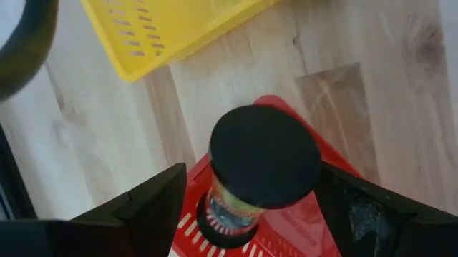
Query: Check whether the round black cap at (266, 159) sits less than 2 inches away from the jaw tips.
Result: yep
